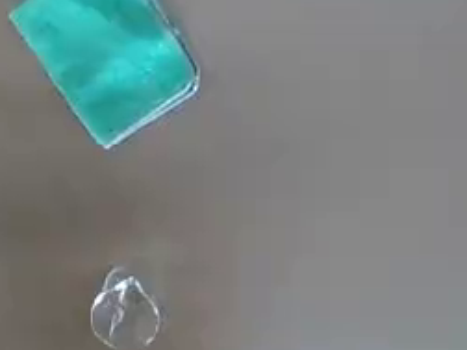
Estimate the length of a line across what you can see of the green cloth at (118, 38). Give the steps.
Real size ≈ 11.5 cm
Edges: (52, 80), (164, 11)
Size in the image = √((164 − 52)² + (80 − 11)²) = 132 px
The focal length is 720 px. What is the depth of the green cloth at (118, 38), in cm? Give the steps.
Distance from the camera = focal length × real size ÷ size in the image = 720 × 11.5 ÷ 132 = 62.7 cm
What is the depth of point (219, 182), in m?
0.66
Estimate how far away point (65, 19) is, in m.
0.61
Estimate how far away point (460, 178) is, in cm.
64.3
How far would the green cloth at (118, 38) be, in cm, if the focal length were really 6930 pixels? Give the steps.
Distance from the camera = focal length × real size ÷ size in the image = 6930 × 11.5 ÷ 132 = 603.8 cm
